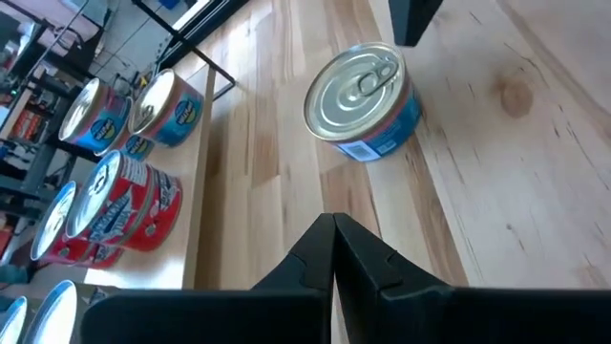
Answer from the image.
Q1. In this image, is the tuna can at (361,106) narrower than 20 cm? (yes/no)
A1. Yes

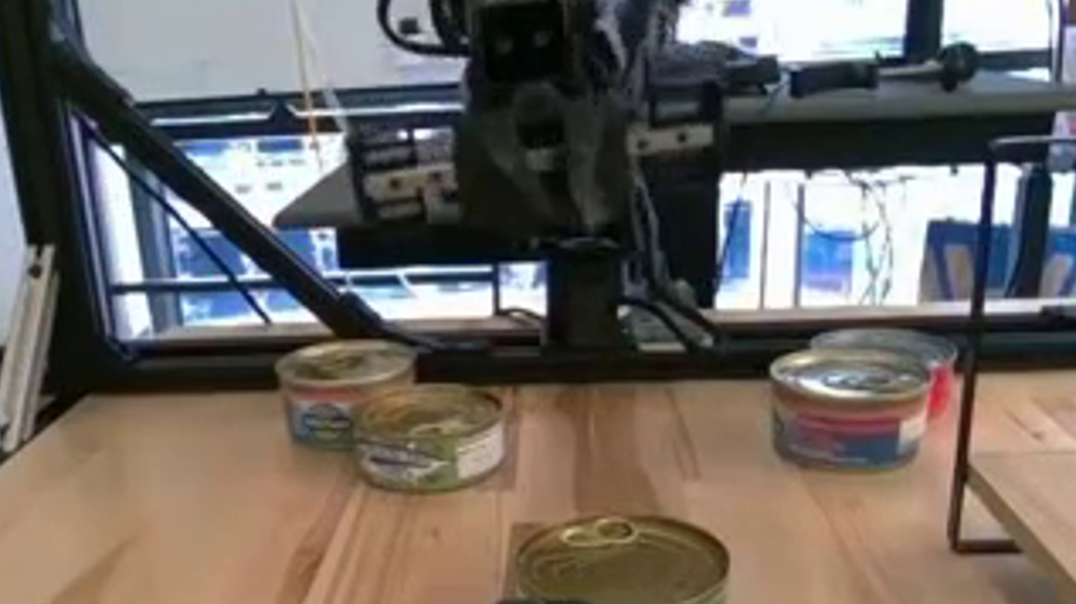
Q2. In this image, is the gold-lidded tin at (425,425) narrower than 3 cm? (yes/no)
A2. No

